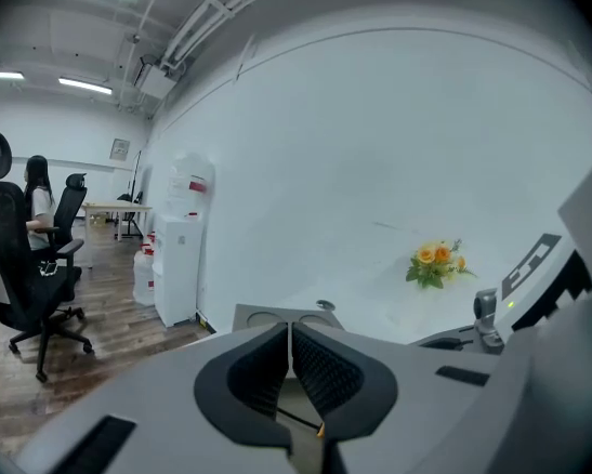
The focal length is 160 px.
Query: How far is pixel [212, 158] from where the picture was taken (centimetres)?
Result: 110.1 cm.
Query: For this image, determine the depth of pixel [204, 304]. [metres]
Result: 1.118 m.
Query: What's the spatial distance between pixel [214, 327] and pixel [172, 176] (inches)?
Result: 44.0 in.
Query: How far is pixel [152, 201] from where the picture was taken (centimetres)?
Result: 208.7 cm.
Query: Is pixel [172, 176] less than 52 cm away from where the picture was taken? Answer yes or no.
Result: No.
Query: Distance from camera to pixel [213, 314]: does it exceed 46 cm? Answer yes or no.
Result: Yes.
